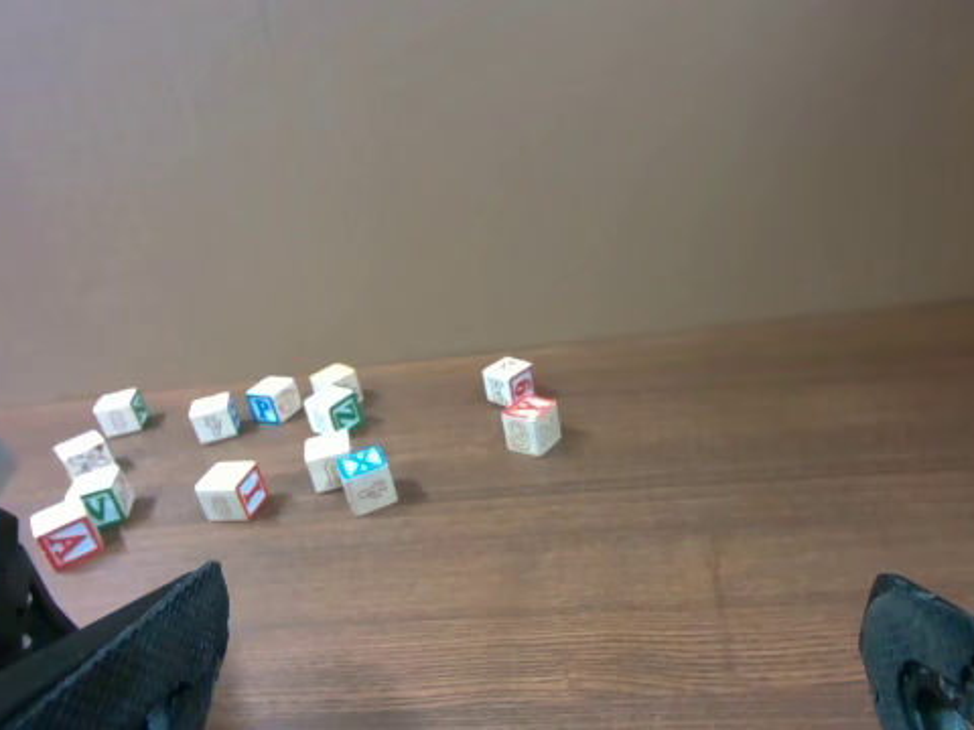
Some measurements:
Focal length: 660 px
how wide the horse cube at (532, 422) is, in cm? Roughly is fine. Say it as you would aloud.
four centimetres
distance camera the pale cube at (323, 447)
In cm, please. Roughly is fine. Say it as you would aloud.
forty-six centimetres
